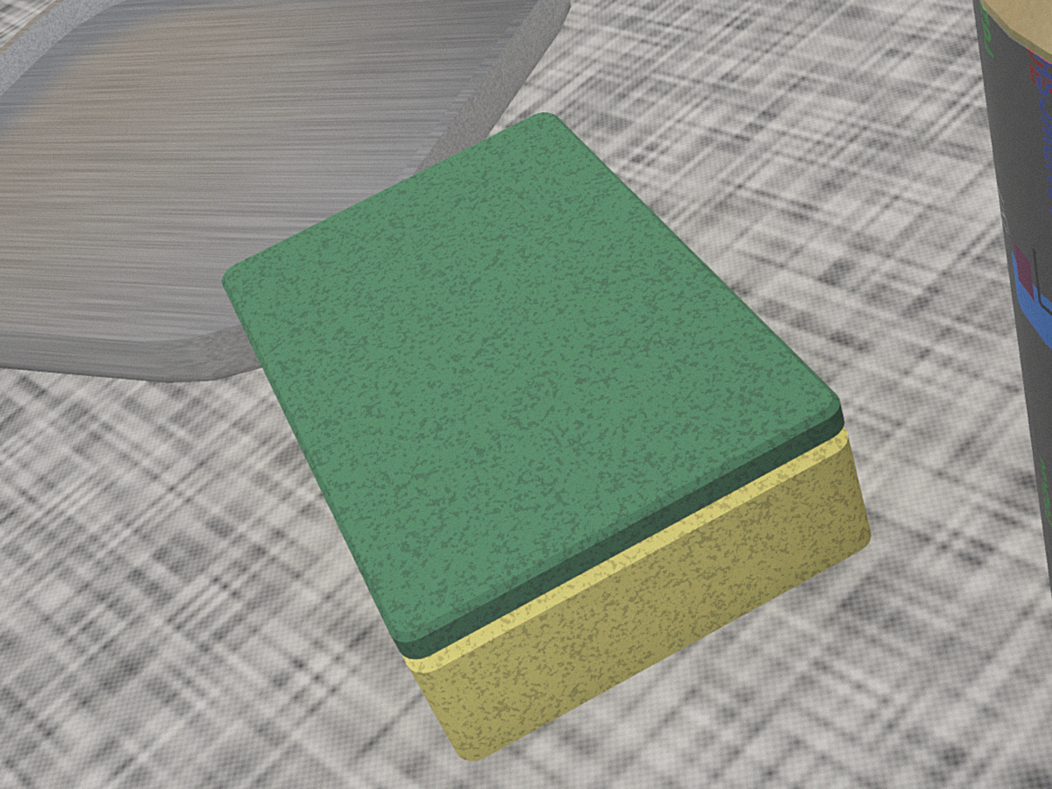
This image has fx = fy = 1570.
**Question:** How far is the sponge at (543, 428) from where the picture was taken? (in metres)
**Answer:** Around 0.241 m.

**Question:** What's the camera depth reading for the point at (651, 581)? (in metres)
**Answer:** Around 0.230 m.

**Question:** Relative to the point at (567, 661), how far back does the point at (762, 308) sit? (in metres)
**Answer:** 0.065 m behind.

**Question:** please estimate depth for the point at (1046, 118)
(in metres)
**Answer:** I'd estimate 0.150 m.

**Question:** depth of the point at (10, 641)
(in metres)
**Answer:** Somewhere near 0.292 m.

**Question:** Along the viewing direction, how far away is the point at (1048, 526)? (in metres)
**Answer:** Roughly 0.205 m from the viewpoint.

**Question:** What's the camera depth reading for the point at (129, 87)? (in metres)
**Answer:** Around 0.447 m.

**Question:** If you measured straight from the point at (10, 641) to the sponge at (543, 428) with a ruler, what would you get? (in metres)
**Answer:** That's roughly 0.118 m.

